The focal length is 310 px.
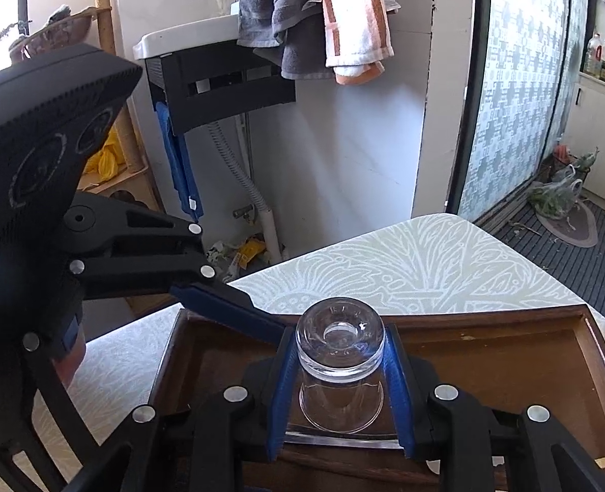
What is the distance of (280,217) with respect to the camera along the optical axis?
44.21 inches

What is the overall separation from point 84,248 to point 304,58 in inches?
18.53

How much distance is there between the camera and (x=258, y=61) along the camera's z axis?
0.633m

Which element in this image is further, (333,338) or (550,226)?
(550,226)

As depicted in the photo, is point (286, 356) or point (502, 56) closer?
point (286, 356)

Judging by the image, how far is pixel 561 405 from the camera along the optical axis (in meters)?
0.116

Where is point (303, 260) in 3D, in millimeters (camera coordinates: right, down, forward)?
(1, 11, 248)

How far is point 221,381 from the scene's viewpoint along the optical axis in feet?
0.532

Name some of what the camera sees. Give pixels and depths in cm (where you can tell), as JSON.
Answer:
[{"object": "pale leaf-patterned cloth", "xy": [418, 261], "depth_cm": 23.6}, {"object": "upturned clear glass", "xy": [341, 343]}, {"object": "dark wooden tray", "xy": [596, 353], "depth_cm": 12.3}]

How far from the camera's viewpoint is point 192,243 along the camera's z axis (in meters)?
0.153

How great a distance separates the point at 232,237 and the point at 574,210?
5.603ft

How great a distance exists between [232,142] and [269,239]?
38.6 centimetres

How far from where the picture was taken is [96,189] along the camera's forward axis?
86.1 centimetres

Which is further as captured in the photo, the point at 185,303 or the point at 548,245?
the point at 548,245

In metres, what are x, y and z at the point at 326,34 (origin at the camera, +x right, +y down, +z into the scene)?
(0.026, -0.307, 0.379)

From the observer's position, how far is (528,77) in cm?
69.8

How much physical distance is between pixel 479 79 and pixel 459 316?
645 millimetres

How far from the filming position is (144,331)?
0.672ft
